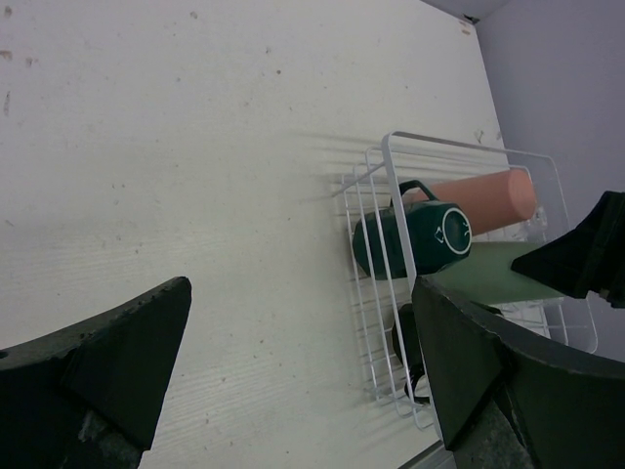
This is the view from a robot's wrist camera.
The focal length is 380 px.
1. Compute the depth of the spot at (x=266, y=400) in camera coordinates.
37.0 cm.
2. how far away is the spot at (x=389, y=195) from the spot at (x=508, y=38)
55.9 cm.
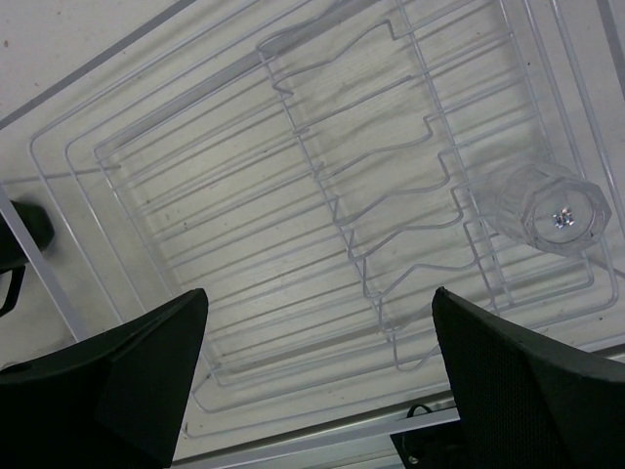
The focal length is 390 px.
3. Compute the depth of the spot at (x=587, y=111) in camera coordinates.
28.7 cm.
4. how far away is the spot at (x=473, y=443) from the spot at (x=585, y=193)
17.8 cm.
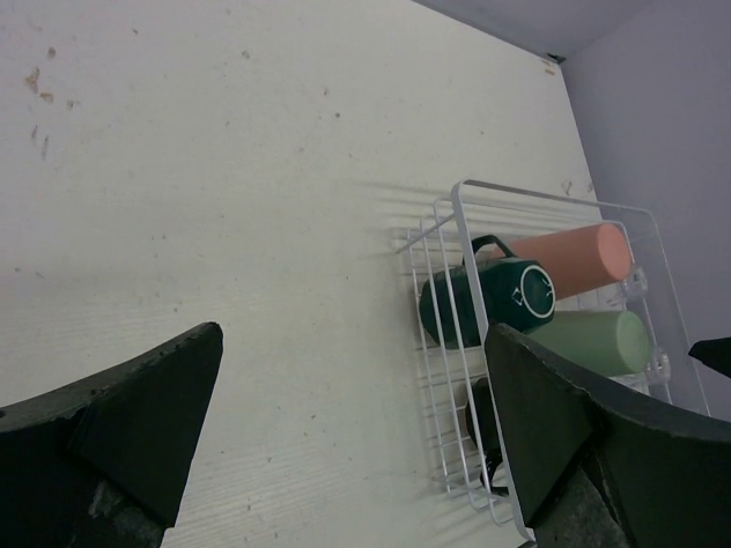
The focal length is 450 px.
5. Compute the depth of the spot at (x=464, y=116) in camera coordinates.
62.3 cm.
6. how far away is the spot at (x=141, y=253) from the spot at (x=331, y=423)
21.0 cm.
